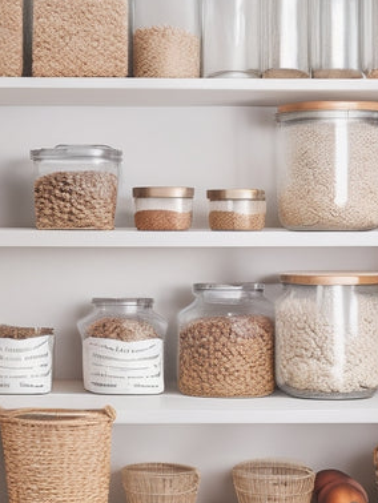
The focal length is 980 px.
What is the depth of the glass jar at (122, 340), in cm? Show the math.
Edges: (122, 298), (122, 395)
Real size ≈ 21.0 cm
Apparent size = 395 − 298 = 97 px
Depth = focal length × real size ÷ apparent size = 980 × 21.0 ÷ 97 = 212.2 cm
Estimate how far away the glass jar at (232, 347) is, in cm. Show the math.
Edges: (225, 284), (225, 397)
Real size ≈ 24.6 cm
Apparent size = 397 − 284 = 113 px
Depth = focal length × real size ÷ apparent size = 980 × 24.6 ÷ 113 = 213.3 cm
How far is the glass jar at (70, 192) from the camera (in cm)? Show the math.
Edges: (33, 186), (119, 186)
Real size ≈ 18.3 cm
Apparent size = 119 − 33 = 86 px
Depth = focal length × real size ÷ apparent size = 980 × 18.3 ÷ 86 = 208.5 cm
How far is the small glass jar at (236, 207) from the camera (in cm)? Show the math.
Edges: (208, 209), (266, 209)
Real size ≈ 12.5 cm
Apparent size = 266 − 208 = 58 px
Depth = focal length × real size ÷ apparent size = 980 × 12.5 ÷ 58 = 211.2 cm
